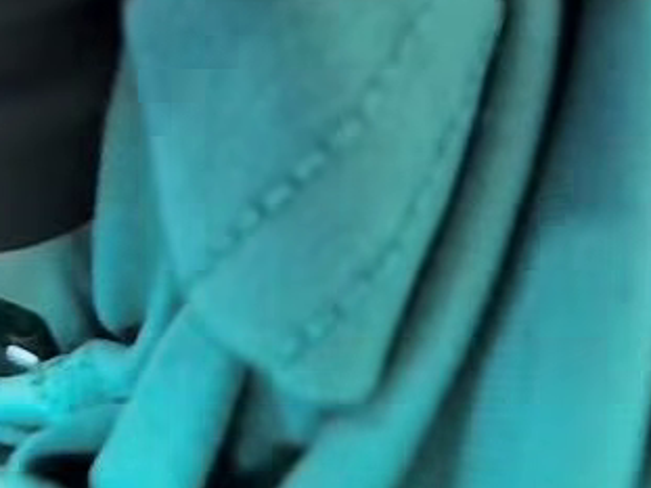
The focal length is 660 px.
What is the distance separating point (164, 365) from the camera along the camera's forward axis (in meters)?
0.07

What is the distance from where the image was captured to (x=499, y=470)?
6.3cm

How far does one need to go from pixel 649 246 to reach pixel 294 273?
0.03 m

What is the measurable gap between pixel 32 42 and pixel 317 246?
3.4cm

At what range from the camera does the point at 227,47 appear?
0.06 m

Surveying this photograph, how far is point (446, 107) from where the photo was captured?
0.06 meters

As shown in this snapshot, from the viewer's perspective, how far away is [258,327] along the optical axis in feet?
0.21

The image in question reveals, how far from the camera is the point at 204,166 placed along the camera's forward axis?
0.210 feet

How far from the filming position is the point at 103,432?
0.232ft

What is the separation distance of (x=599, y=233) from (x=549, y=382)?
0.01 meters

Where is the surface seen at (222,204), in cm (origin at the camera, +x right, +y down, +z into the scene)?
(-1.0, -0.4, 6.3)

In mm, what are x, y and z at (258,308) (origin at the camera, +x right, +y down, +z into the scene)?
(-6, 6, 63)

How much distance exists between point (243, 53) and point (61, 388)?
0.04 m

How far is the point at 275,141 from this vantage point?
0.197 ft
